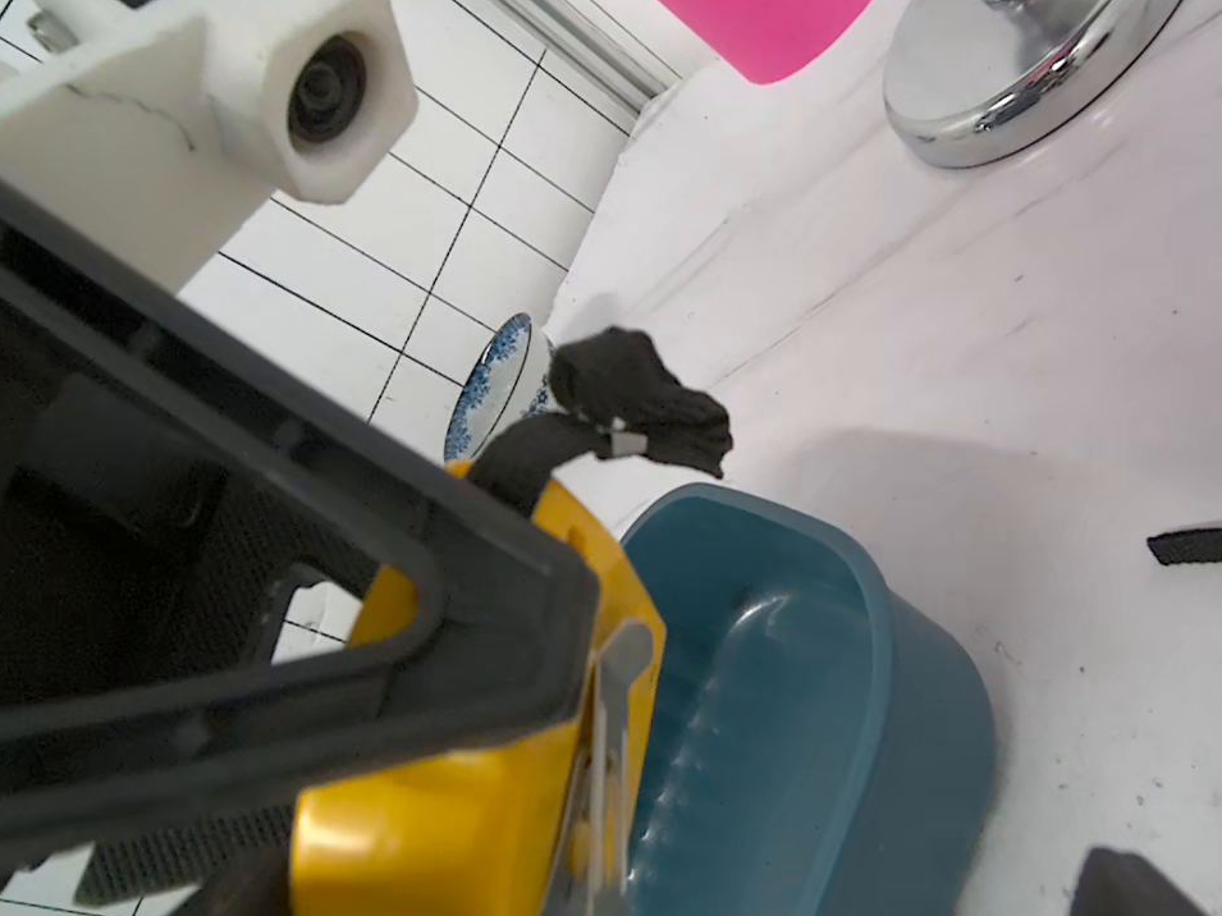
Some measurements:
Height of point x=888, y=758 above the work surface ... 6.0 cm.
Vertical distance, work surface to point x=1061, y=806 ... 0.0 cm.
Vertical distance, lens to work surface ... 22.6 cm.
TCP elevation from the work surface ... 15.9 cm.
